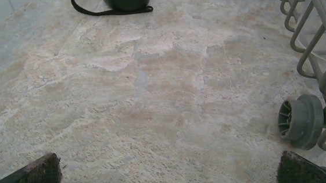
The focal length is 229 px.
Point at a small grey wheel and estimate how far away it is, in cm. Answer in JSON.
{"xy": [300, 121], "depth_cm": 13.7}
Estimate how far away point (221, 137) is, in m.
0.16
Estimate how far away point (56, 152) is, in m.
0.15
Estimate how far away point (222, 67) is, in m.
0.21
